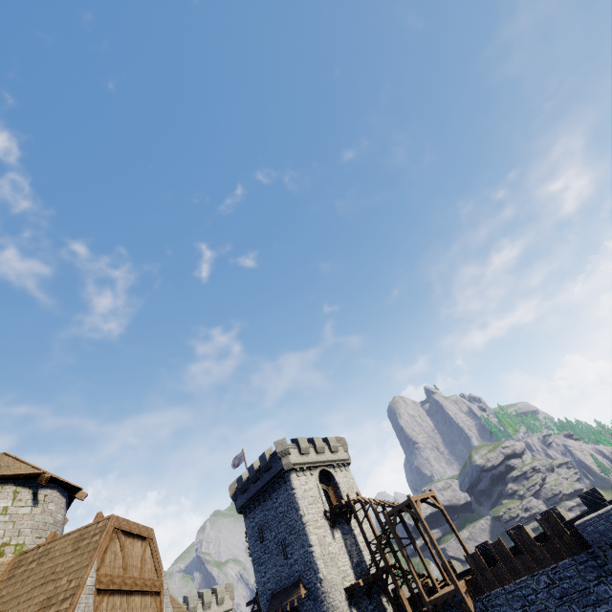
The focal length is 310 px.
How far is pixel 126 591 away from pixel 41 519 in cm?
466

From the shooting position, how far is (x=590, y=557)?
59.2ft

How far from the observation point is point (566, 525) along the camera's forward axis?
21516 mm

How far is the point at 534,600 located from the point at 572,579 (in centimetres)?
284

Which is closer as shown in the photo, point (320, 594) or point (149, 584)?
point (149, 584)

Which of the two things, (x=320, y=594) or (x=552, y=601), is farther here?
(x=320, y=594)

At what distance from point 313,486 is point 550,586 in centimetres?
2006

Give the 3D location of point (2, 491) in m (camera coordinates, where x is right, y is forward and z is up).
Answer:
(-11.02, 11.11, -6.72)

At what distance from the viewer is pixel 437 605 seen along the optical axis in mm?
23859

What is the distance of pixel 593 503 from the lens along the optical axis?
21094mm

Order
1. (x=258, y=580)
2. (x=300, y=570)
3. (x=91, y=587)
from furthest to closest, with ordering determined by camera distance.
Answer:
1. (x=258, y=580)
2. (x=300, y=570)
3. (x=91, y=587)

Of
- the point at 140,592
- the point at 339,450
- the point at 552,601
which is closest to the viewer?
the point at 140,592

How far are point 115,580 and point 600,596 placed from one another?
2528 cm

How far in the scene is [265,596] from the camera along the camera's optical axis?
99.5ft

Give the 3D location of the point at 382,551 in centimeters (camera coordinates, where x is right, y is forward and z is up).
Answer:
(657, 2611, -2093)

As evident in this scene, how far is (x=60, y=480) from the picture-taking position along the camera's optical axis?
12.7 metres

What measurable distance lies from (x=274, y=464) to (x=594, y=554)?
1015 inches

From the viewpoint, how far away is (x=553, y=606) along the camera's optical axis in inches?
732

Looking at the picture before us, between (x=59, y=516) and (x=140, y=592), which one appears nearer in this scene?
(x=140, y=592)

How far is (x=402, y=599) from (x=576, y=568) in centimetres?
1266

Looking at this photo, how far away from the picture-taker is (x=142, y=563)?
11.2 metres

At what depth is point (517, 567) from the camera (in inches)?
793

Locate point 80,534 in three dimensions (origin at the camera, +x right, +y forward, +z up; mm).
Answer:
(-7354, 9992, -7447)
